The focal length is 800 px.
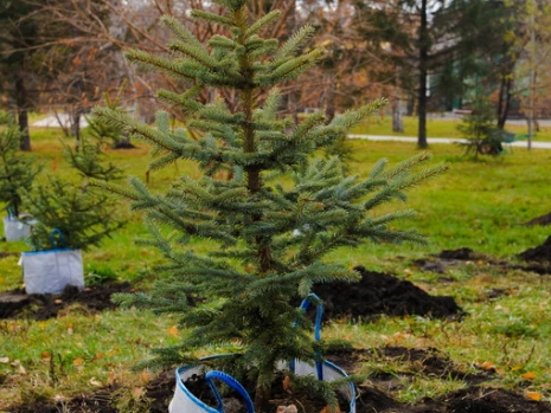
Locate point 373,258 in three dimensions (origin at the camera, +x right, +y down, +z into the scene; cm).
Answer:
(124, 66, 1006)

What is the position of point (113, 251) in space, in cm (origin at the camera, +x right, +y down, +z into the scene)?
(-214, 59, 1050)

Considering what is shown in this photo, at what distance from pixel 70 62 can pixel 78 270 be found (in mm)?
12154

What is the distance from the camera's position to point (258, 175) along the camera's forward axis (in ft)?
10.7

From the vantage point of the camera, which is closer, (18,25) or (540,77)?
(18,25)

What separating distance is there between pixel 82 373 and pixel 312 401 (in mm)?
2176

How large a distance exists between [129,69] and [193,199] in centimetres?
1306

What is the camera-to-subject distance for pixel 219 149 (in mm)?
3076

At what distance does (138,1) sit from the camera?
14872mm

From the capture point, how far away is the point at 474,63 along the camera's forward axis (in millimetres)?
27476

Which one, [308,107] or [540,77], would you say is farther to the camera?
[540,77]

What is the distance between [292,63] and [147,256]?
754 centimetres

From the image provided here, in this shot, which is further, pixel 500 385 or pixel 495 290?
pixel 495 290

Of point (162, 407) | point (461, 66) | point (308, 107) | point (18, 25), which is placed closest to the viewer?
point (162, 407)

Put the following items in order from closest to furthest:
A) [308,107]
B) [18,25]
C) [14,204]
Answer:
[14,204] → [308,107] → [18,25]

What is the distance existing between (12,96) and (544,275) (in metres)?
20.0

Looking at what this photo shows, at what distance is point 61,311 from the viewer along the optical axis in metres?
7.00

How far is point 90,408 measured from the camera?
391cm

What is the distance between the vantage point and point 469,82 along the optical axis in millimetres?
28251

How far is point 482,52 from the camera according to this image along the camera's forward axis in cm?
2783

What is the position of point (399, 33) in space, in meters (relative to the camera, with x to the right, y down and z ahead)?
(4.12, -5.73, 26.26)

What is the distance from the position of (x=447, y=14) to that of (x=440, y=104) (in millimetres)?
3591

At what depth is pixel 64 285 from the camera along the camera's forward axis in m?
7.74
